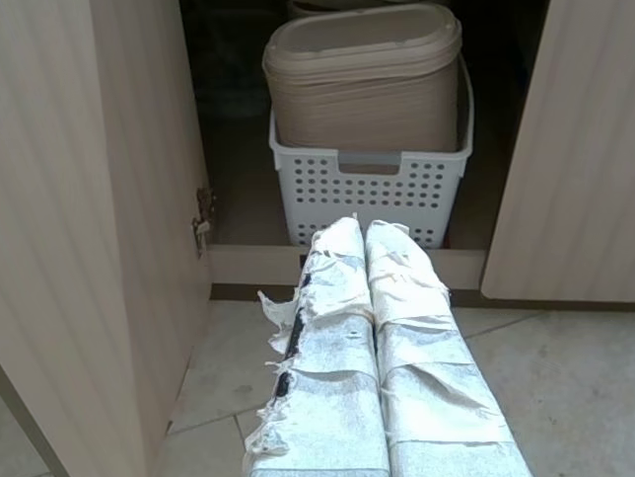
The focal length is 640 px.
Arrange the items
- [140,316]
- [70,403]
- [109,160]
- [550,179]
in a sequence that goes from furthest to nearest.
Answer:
[550,179] > [140,316] > [109,160] > [70,403]

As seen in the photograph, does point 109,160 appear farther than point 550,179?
No

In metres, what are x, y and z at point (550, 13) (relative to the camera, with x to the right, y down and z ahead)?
(0.232, -0.223, 0.653)

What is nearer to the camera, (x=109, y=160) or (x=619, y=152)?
(x=109, y=160)

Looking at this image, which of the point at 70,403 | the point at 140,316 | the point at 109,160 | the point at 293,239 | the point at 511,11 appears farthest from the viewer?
the point at 511,11

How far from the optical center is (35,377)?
446 mm

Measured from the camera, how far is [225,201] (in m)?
1.046

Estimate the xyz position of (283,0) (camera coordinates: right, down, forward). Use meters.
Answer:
(-0.050, -0.349, 0.967)

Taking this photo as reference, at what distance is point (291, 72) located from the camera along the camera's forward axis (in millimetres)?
785

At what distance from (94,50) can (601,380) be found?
760 millimetres

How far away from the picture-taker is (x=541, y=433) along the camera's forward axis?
823 mm

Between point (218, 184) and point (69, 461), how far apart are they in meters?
0.642

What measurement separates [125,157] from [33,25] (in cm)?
18.5

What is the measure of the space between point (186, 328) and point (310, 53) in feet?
1.250

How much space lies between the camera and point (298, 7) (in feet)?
3.030

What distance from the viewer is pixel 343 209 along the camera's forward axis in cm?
89.2

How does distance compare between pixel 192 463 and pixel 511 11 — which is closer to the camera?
pixel 192 463

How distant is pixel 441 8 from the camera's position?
0.818 metres

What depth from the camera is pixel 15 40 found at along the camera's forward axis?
420mm

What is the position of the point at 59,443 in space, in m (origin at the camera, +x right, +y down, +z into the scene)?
(-0.200, 0.159, 0.484)

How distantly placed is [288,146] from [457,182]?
0.227 meters

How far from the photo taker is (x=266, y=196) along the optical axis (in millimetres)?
1042

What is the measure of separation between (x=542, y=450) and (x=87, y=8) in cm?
71.4
